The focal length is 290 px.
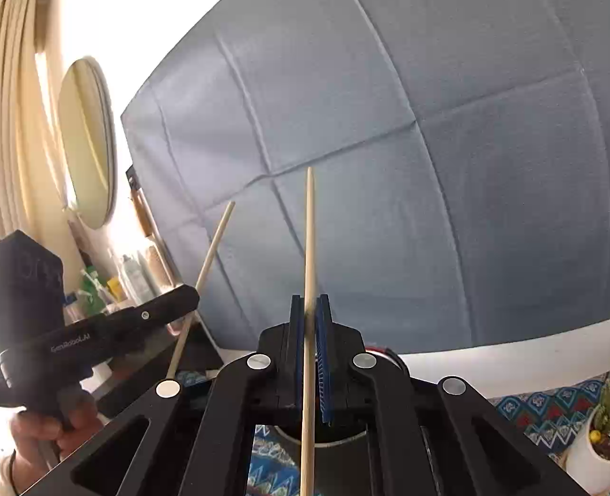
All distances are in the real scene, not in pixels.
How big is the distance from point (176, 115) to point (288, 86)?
243 millimetres

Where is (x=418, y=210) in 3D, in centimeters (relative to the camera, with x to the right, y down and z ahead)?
(12.9, -4.2, 31.2)

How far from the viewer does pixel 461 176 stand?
0.273 meters

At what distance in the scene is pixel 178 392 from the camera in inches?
2.59

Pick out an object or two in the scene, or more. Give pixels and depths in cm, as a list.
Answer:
- dark cup (341, 453): 14.1 cm

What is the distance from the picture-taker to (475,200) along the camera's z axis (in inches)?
10.79

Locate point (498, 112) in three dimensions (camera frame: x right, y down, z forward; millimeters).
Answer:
(197, -134, 225)

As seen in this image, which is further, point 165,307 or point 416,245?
point 416,245

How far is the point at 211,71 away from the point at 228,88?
5.1 centimetres

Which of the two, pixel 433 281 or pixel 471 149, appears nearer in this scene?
pixel 471 149

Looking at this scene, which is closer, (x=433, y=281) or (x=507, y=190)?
(x=507, y=190)

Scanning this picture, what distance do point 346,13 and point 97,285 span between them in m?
1.061

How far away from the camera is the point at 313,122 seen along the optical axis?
335mm

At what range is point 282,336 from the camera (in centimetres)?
9.6

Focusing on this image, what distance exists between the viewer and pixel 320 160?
350mm

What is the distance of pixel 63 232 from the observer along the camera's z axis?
893 mm

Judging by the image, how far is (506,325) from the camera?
0.304m

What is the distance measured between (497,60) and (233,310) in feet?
1.958
